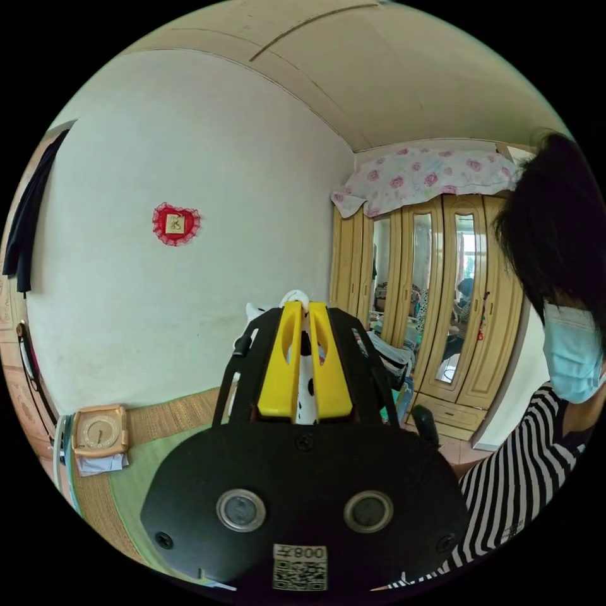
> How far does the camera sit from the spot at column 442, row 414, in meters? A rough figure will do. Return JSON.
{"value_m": 1.61}
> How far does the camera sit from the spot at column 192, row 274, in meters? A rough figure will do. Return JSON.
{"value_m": 1.26}
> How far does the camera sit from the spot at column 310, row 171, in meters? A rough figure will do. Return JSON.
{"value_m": 1.89}
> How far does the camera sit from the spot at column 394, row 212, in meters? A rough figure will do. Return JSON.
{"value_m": 1.84}
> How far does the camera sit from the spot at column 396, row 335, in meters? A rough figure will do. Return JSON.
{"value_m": 2.03}
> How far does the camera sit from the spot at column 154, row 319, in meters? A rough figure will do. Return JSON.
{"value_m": 1.07}
